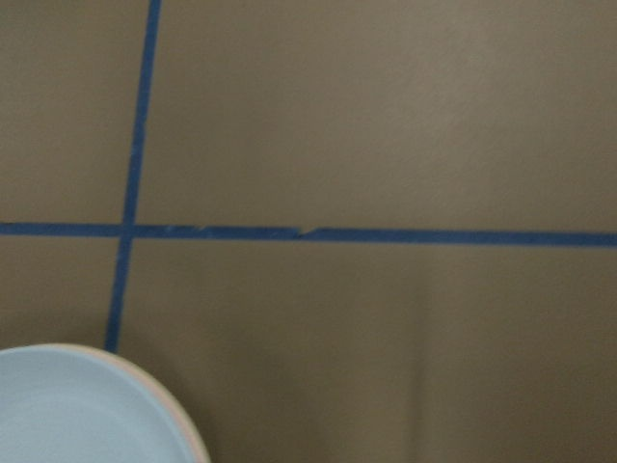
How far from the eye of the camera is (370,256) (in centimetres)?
31.6

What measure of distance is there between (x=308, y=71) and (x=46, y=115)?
212 mm

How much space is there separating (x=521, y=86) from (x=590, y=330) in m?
0.182

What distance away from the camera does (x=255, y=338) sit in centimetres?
31.0

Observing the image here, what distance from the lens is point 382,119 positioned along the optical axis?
33.7 centimetres

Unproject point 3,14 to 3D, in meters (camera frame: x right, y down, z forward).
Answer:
(-0.261, -0.183, 0.377)

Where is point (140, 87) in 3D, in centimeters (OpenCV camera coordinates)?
(-13.5, -11.4, 35.4)

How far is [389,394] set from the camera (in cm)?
29.8

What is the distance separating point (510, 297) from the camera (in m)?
0.305

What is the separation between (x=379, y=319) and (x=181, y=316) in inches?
5.46

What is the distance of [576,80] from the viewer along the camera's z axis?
33.4 cm

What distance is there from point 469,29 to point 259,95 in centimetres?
17.1

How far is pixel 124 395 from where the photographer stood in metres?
0.292

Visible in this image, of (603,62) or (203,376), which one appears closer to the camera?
(203,376)

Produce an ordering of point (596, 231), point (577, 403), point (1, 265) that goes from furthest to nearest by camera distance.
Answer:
point (1, 265) → point (596, 231) → point (577, 403)

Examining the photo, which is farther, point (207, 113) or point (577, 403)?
point (207, 113)

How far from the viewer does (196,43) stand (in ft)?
1.179

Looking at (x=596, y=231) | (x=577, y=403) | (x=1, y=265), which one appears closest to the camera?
(x=577, y=403)

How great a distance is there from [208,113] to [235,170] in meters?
0.052

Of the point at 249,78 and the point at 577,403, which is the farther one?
the point at 249,78

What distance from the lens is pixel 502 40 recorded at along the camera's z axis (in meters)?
0.344

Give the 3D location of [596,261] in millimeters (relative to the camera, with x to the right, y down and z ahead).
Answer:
(198, 22, 307)

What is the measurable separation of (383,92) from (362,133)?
0.123 ft
